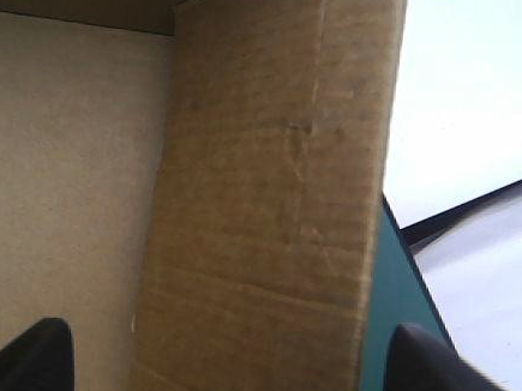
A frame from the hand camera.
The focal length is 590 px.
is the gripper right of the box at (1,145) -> Yes
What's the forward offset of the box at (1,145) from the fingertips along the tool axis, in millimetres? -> Approx. 127 millimetres
